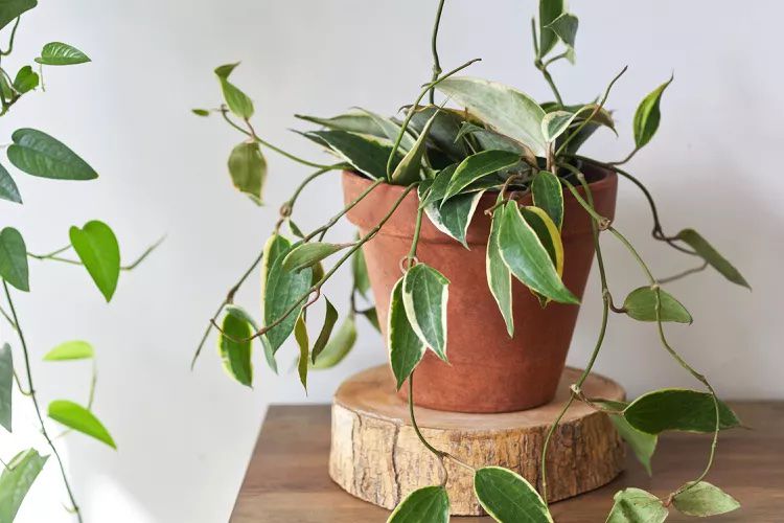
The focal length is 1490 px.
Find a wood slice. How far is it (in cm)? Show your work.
Location: (469, 438)
Edges: (331, 442), (622, 442)
Span in the image = 622 - 331 = 291 px
Real span: about 19.2 cm
Depth = focal length * real span / span in the image = 1490 * 19.2 / 291 = 98.3 cm
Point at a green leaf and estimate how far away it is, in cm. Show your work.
Location: (677, 412)
Edges: (624, 410), (734, 414)
Span in the image = sqrt((734 - 624)^2 + (414 - 410)^2) = 110 px
Real span: about 6.8 cm
Depth = focal length * real span / span in the image = 1490 * 6.8 / 110 = 92.1 cm
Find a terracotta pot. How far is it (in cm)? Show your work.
Location: (475, 305)
Edges: (347, 172), (558, 379)
Span in the image = sqrt((558 - 347)^2 + (379 - 172)^2) = 296 px
Real span: about 19.4 cm
Depth = focal length * real span / span in the image = 1490 * 19.4 / 296 = 97.7 cm
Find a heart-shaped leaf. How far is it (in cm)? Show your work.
Location: (98, 254)
Edges: (86, 223), (113, 294)
Span in the image = sqrt((113 - 86)^2 + (294 - 223)^2) = 76 px
Real span: about 5.2 cm
Depth = focal length * real span / span in the image = 1490 * 5.2 / 76 = 101.9 cm
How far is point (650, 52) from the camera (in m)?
1.154
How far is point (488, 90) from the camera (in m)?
0.915
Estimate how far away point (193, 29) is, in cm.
115.2
